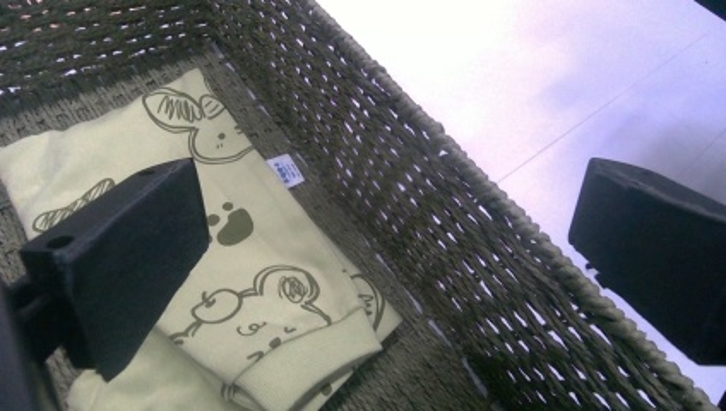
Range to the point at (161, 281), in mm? 73
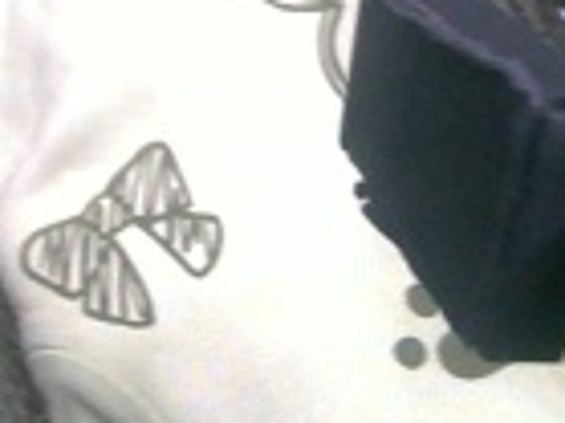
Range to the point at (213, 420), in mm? 180
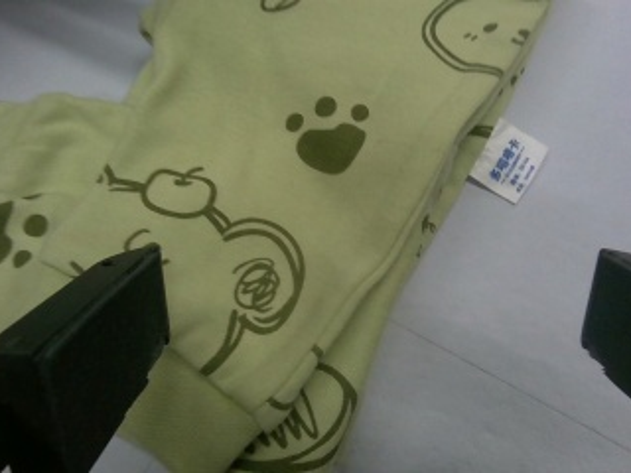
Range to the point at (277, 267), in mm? 124
